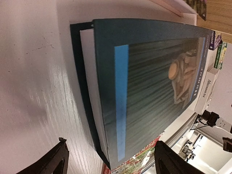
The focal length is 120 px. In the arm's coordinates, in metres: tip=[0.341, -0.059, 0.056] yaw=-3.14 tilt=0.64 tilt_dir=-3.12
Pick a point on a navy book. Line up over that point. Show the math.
Navy book: pixel (152, 80)
Where the gripper would land: (103, 138)
Offset right in the picture ≈ 0.052 m
Offset up in the picture ≈ 0.045 m
Picture right, in the arm's axes = (cos(yaw), sin(yaw)) = (cos(-3.14), sin(-3.14)) = (-1.000, -0.002)
Picture up, in the arm's axes = (-sin(yaw), cos(yaw)) = (0.002, -1.000)
Move = offset right * picture right + offset up * picture up = 0.052 * (-1.000, -0.002) + 0.045 * (0.002, -1.000) = (-0.052, -0.045) m
New position = tip + move = (0.341, -0.059) + (-0.052, -0.045) = (0.289, -0.104) m
Distance to move = sqrt((-0.052)^2 + (-0.045)^2) = 0.069 m
Lined up already (within 0.02 m)? 0.069 >= 0.02, so no
